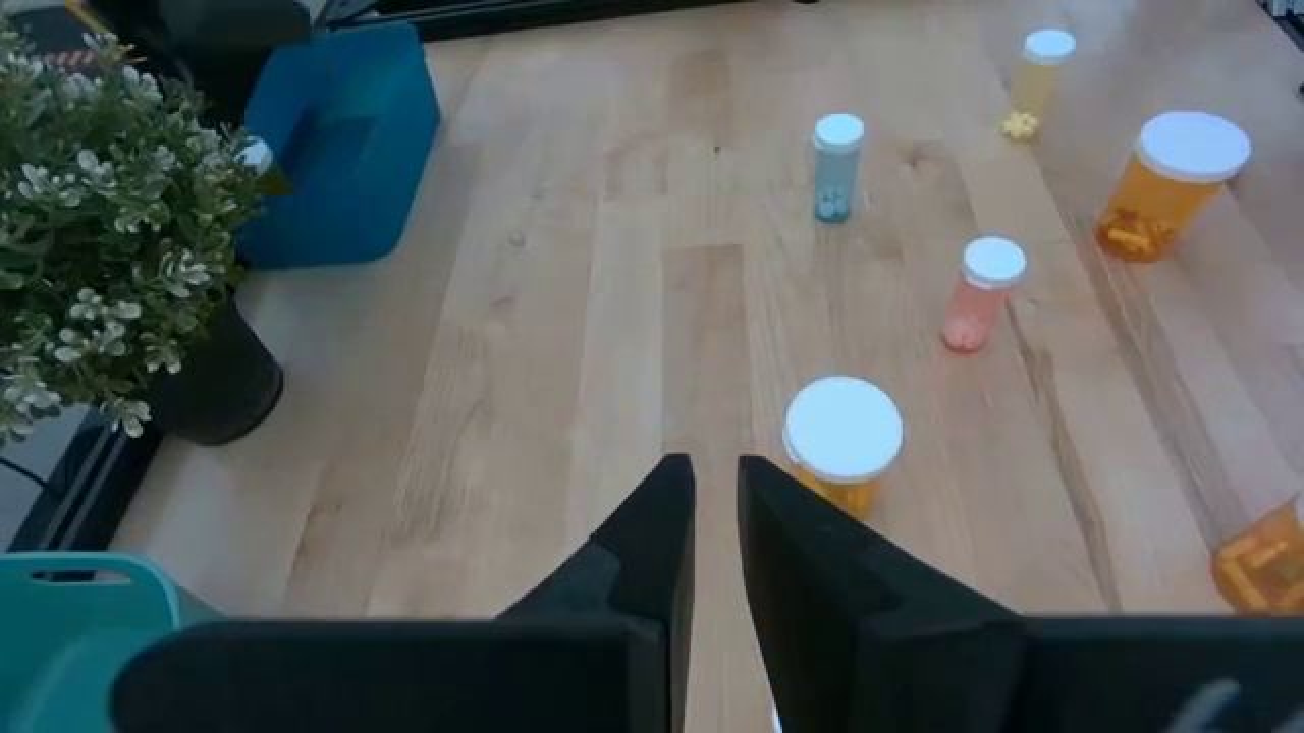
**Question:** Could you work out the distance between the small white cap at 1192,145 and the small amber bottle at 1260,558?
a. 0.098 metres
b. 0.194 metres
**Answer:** b

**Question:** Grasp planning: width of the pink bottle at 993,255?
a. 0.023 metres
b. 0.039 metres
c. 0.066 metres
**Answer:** a

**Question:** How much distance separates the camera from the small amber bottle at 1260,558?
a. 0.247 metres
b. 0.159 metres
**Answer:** a

